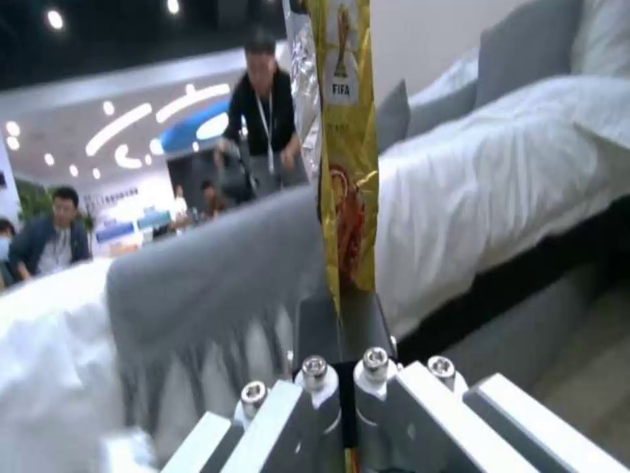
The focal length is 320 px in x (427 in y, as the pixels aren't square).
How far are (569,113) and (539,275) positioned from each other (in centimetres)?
33.1

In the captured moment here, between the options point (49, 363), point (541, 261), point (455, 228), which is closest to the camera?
point (49, 363)

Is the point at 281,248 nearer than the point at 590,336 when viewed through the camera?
Yes

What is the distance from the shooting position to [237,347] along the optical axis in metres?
0.52

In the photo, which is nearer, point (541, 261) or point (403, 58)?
point (541, 261)

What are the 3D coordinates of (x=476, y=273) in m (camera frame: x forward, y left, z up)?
(0.761, -0.385, -0.073)

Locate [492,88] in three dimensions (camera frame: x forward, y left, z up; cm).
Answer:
(121.3, -67.5, 41.0)

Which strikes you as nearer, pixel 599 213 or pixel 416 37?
pixel 599 213

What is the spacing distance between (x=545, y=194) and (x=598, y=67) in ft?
1.95

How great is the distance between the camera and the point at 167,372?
48.4cm

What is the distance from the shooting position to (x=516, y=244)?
0.77 m

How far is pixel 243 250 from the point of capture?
1.772ft

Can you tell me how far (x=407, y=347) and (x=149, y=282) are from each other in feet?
1.71

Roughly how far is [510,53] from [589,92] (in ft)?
1.35

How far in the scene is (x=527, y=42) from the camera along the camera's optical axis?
1123 mm

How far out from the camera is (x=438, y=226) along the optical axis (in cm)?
66.5

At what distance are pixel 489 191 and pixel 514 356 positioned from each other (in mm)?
346

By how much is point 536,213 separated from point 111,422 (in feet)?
3.03

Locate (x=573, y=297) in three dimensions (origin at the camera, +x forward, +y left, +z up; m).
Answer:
(1.011, -0.822, -0.155)

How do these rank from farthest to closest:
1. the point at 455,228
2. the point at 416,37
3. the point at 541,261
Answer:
1. the point at 416,37
2. the point at 541,261
3. the point at 455,228

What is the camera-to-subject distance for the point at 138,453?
0.47 meters

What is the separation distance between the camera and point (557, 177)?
0.80m

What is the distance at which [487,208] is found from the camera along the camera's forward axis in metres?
0.72
